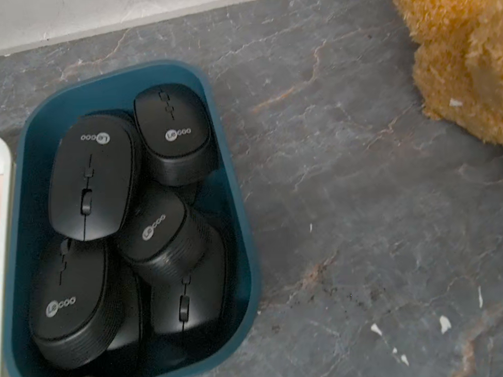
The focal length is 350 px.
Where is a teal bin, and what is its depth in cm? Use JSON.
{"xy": [111, 91], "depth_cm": 31.7}
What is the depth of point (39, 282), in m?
0.240
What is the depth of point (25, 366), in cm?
21.2
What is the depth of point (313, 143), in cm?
33.3
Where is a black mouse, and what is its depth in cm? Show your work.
Location: (97, 157)
Endpoints: (82, 240), (107, 112)
Size in pixels = √((107 - 82)² + (240 - 112)²) = 130 px
True size ≈ 9.3 cm
Distance from the camera = focal length · true size / size in pixels = 350 · 9.3 / 130 = 25.0 cm
